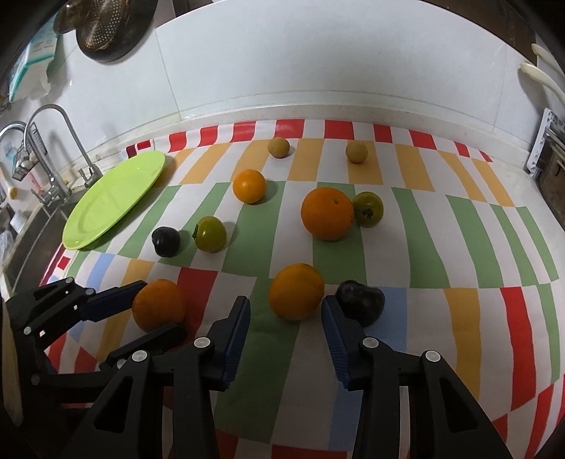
1. To slide the largest orange located at [326, 212] horizontally in the image until it touches the green tomato located at [208, 234], which way does the largest orange located at [326, 212] move, left or right?
Left.
2. Split the photo with one vertical cut so the largest orange located at [326, 212] and the green tomato located at [208, 234] land in different parts: is the green tomato located at [208, 234] in the left or right part?
Left.
